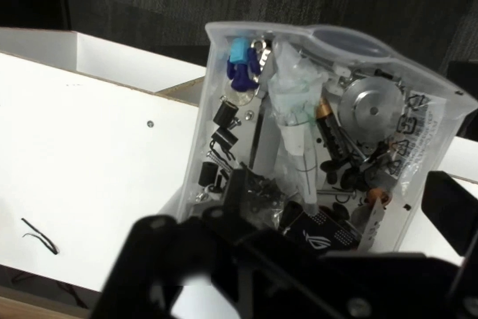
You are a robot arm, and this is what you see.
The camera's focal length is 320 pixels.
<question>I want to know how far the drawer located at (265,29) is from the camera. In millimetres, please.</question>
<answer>The camera is 185 mm from the drawer located at (265,29).</answer>
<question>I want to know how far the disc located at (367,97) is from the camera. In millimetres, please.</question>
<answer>The camera is 217 mm from the disc located at (367,97).</answer>
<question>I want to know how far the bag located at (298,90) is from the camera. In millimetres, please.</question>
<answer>The camera is 209 mm from the bag located at (298,90).</answer>
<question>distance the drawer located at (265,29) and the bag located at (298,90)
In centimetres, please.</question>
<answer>It comes to 4.3 cm.</answer>
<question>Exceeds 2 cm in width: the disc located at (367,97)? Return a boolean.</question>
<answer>true</answer>
